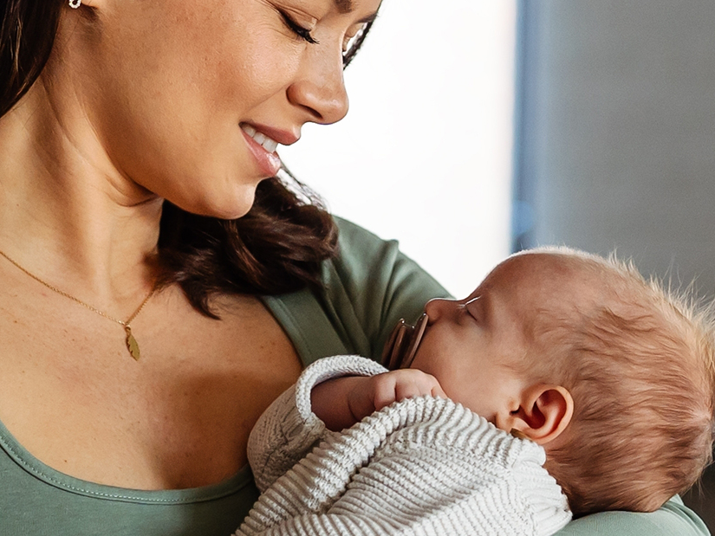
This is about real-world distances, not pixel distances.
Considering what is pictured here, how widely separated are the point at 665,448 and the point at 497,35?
8.67 ft

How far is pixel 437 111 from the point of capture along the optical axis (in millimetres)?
3950

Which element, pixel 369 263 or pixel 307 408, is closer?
pixel 307 408

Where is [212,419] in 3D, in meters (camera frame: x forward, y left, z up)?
(1.33, 0.11, -0.12)

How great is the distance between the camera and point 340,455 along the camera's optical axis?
124 cm

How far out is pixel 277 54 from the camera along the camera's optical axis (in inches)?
48.9

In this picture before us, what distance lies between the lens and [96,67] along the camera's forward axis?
1.28m

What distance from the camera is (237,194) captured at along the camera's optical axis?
1284 millimetres

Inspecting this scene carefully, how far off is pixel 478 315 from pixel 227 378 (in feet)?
0.70

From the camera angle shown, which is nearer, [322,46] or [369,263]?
[322,46]

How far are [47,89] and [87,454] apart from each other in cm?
28

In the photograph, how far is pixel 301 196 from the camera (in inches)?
59.3

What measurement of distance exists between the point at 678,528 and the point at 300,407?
32 cm

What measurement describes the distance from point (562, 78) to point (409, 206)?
0.45m

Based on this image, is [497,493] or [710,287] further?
[710,287]

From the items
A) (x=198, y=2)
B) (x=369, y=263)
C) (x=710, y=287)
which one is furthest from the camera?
(x=710, y=287)

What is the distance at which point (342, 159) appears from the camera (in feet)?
13.0

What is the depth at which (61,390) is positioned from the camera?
1.26 meters

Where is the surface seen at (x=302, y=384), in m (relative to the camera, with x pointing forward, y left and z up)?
(1.29, 0.04, -0.09)

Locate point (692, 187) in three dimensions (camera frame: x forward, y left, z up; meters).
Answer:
(3.88, -0.74, 0.18)

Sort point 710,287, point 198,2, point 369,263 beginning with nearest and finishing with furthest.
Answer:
point 198,2, point 369,263, point 710,287

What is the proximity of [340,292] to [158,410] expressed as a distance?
25cm

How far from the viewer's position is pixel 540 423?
1.39 meters
